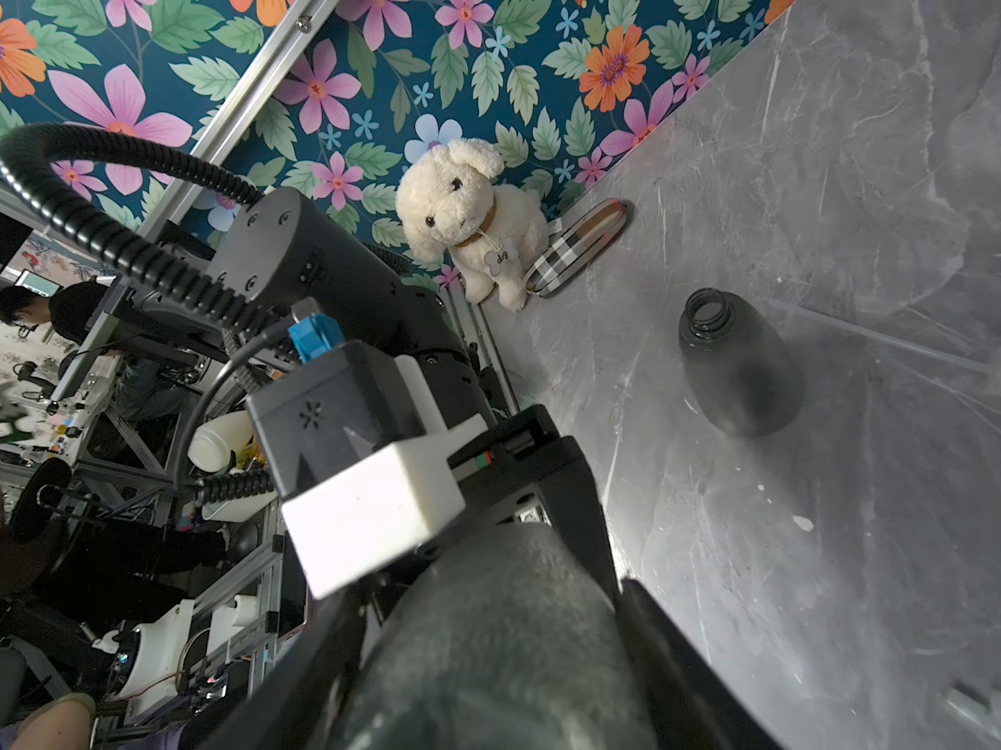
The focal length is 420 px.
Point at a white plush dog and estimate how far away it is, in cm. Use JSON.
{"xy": [479, 220], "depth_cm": 53.9}
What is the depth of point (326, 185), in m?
0.589
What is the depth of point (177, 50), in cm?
45.5
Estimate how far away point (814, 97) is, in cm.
46.6
